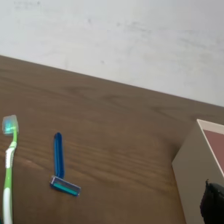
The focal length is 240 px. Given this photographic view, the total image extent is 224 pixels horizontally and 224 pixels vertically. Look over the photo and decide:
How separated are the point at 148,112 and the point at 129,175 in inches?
8.32

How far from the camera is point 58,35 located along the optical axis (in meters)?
0.56

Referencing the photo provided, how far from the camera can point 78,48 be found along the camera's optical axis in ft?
1.90

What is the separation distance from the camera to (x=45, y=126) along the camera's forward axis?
393 mm

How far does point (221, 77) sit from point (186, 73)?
0.09m

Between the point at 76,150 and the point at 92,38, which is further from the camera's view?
the point at 92,38

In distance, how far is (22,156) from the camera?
1.055ft

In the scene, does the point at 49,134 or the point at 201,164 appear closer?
the point at 201,164

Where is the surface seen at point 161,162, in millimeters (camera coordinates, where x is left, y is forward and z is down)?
(-80, 399, 83)

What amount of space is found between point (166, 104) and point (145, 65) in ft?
0.37

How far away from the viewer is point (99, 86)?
1.886 feet

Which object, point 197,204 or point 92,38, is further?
point 92,38

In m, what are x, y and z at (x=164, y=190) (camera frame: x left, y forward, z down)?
(-0.073, 0.347, 0.113)

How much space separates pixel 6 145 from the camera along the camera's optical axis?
32.8 cm

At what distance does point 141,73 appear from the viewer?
62.0cm

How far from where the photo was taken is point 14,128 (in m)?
0.35

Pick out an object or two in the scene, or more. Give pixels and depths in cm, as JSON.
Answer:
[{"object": "green toothbrush", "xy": [9, 173], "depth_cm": 28.1}, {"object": "white wall", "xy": [142, 27], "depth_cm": 55.9}, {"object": "blue razor", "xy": [60, 167], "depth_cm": 31.8}]

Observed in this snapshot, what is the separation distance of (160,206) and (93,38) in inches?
15.97
